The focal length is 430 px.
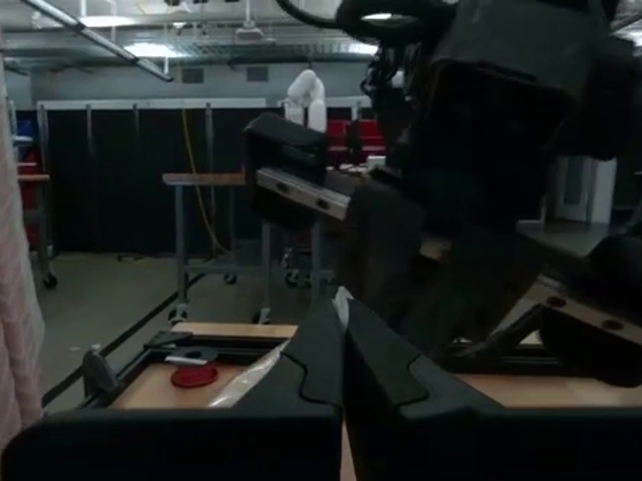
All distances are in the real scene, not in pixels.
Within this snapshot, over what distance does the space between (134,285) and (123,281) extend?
22.9cm

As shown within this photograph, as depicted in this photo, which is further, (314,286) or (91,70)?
(91,70)

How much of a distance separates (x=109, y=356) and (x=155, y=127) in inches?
118.28

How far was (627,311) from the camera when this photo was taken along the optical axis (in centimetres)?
16.2

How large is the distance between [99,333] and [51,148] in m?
2.996

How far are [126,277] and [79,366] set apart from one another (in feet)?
6.412

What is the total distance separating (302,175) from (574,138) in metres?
0.107

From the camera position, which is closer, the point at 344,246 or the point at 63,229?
the point at 344,246

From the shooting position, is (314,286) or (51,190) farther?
(51,190)

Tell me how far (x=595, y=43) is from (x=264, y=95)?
17.066 feet

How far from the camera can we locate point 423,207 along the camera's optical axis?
0.534ft

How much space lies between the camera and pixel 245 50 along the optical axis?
15.981 feet

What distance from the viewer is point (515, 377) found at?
616 millimetres

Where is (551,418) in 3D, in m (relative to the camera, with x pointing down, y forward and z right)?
(0.015, 0.036, 0.019)

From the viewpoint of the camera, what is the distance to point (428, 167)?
175 mm

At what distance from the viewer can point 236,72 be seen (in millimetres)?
5006

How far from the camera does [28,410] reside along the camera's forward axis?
1.173 m

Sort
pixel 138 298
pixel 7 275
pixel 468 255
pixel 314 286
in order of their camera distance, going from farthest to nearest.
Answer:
pixel 138 298
pixel 314 286
pixel 7 275
pixel 468 255

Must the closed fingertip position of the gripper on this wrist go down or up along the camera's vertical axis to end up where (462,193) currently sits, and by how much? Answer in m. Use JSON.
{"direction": "up", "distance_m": 0.039}

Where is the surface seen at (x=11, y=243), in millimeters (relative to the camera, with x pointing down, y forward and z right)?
(9, 1169, -869)

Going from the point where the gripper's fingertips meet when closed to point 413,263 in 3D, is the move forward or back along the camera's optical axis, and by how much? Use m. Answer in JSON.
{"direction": "forward", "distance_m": 0.051}

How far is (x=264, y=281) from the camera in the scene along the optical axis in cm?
295.3

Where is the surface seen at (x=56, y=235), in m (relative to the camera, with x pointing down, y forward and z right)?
(-0.054, 4.756, -2.994)

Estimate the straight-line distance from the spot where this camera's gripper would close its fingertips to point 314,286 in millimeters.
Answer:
2830

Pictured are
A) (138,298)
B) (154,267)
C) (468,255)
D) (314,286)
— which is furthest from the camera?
(154,267)

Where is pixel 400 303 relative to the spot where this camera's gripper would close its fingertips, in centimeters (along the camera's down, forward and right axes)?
(0.2, 4.4, 2.2)

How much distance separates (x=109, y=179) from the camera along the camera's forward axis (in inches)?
185.20
